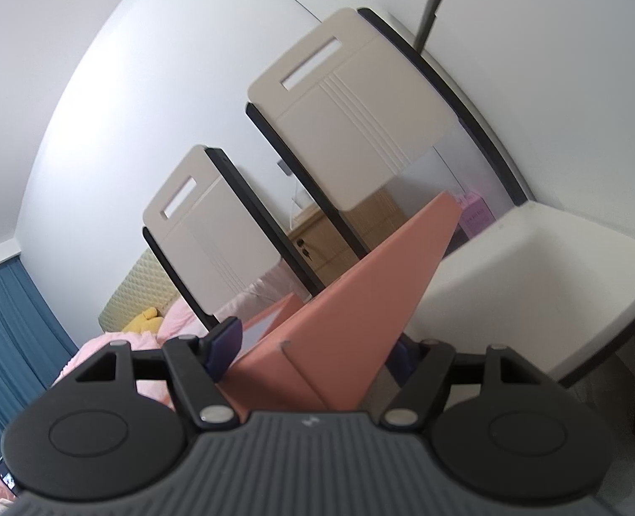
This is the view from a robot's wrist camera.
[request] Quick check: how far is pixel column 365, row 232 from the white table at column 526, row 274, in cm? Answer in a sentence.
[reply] The Euclidean distance from pixel column 365, row 232 to the white table at column 526, row 274 measures 77.2 cm.
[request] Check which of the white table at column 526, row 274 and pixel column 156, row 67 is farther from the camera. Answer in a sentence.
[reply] Of the white table at column 526, row 274 and pixel column 156, row 67, the one farther from the camera is pixel column 156, row 67.
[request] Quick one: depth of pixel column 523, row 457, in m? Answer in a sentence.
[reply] In this image, the depth of pixel column 523, row 457 is roughly 0.038 m.
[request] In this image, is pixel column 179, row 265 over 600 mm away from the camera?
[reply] Yep
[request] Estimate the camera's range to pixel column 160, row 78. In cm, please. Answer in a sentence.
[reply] The range from the camera to pixel column 160, row 78 is 145.1 cm.
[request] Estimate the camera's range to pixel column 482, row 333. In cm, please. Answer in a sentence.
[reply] The distance from the camera to pixel column 482, row 333 is 31.8 cm.
